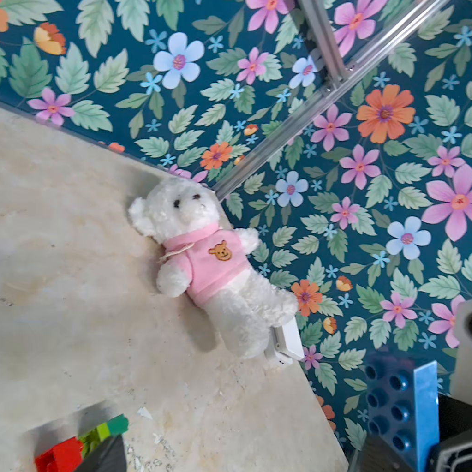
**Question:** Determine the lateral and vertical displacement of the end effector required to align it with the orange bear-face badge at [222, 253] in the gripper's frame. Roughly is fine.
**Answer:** 0.04 m to the left and 0.11 m down

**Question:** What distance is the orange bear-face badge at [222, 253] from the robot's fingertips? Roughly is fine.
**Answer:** 0.42 m

